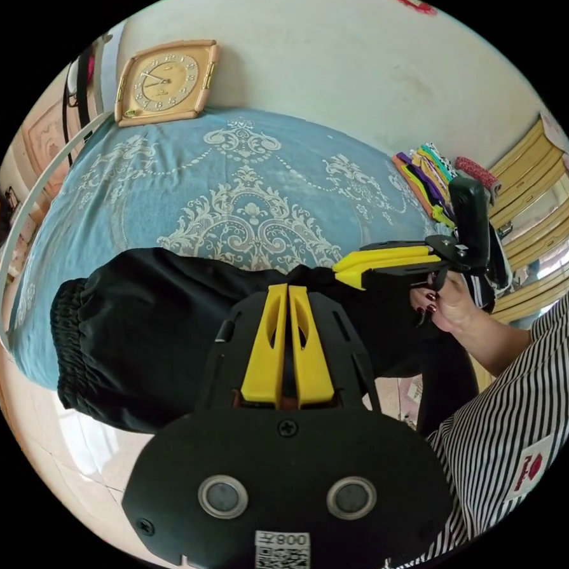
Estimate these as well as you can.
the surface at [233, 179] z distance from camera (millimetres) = 418
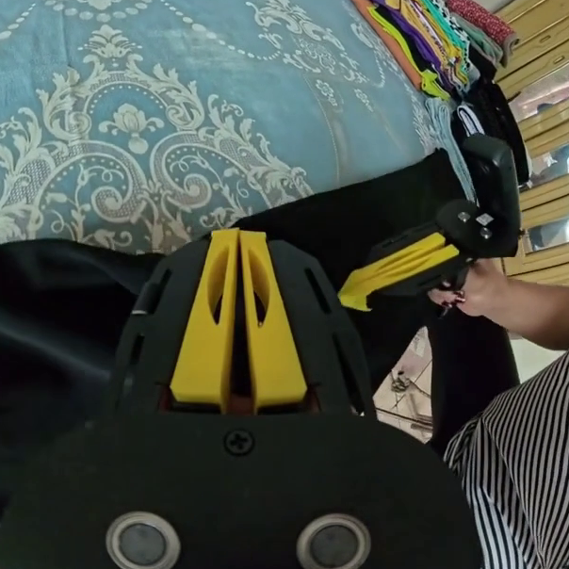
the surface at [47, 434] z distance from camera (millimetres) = 129
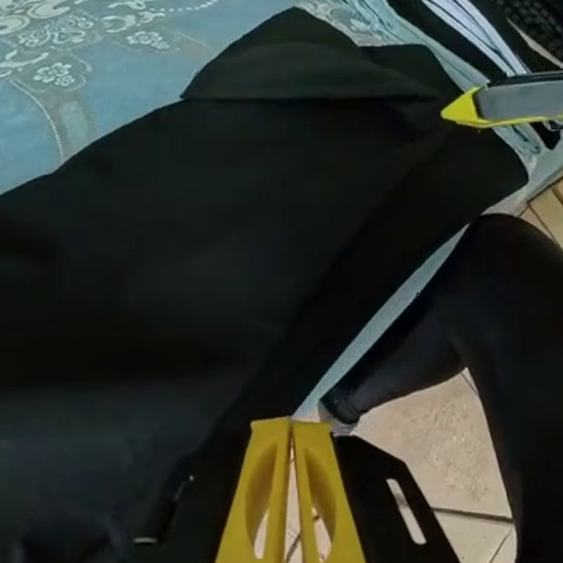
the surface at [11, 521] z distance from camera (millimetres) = 133
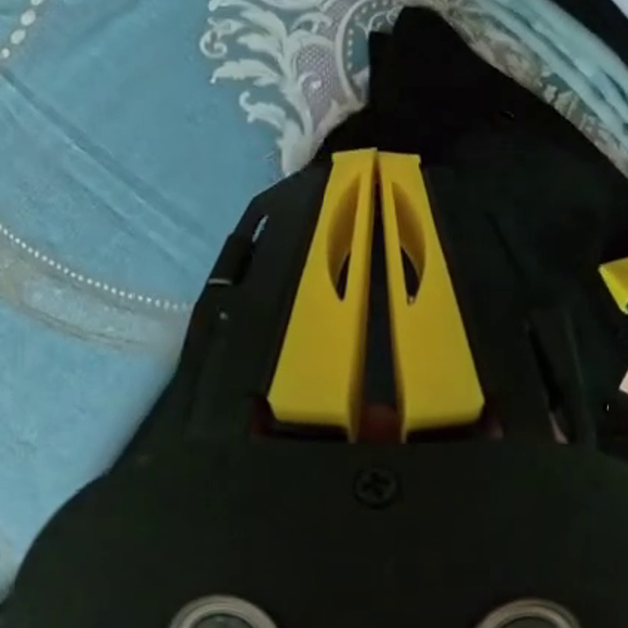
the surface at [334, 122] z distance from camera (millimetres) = 257
